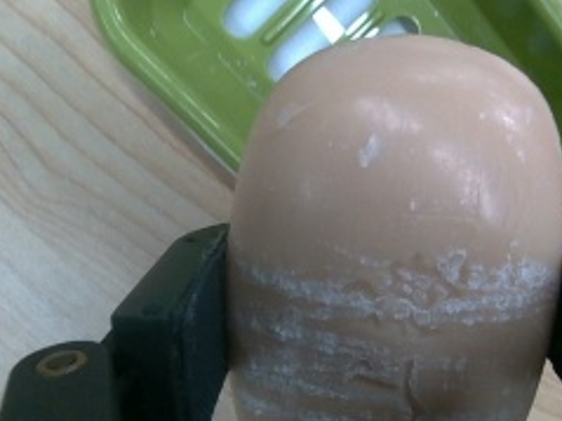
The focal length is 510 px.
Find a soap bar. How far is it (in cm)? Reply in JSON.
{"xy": [400, 269], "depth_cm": 6.8}
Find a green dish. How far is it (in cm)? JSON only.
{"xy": [165, 34], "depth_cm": 13.5}
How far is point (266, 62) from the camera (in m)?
0.150
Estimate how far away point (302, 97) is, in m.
0.069
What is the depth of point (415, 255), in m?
0.067
